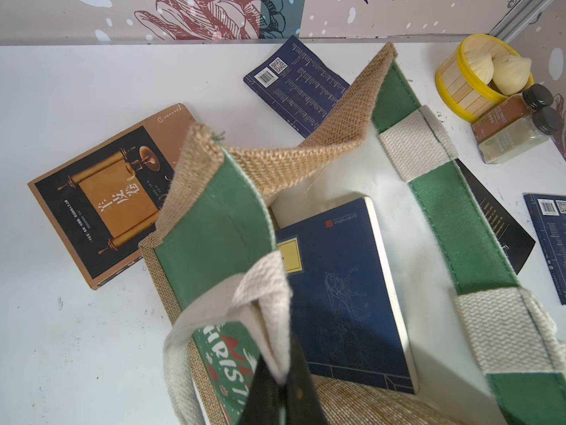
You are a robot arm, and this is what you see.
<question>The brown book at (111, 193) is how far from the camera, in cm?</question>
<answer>30.3 centimetres</answer>
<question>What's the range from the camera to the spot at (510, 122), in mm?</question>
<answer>433 millimetres</answer>
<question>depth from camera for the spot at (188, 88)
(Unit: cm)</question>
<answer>39.5 centimetres</answer>
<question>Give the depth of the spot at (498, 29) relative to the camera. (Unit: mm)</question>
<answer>642 millimetres</answer>
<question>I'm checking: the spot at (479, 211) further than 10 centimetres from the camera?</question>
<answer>yes</answer>
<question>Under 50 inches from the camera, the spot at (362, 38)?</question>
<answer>yes</answer>
